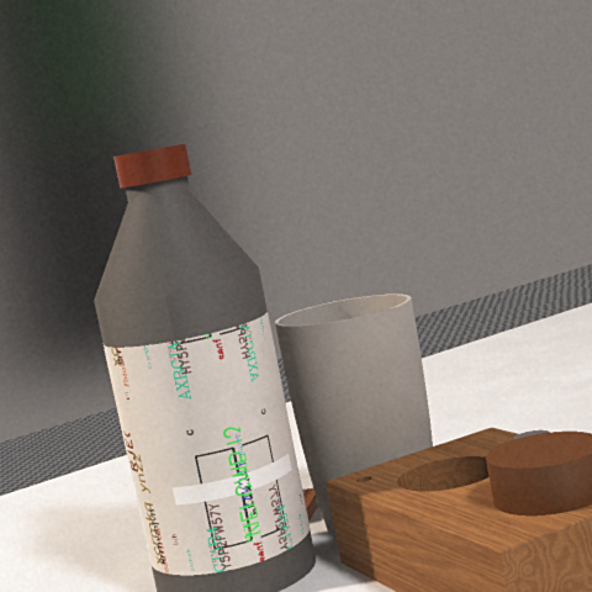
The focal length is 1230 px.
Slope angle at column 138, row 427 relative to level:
90°
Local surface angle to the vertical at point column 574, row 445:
90°
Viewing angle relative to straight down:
83°
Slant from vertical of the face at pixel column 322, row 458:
4°
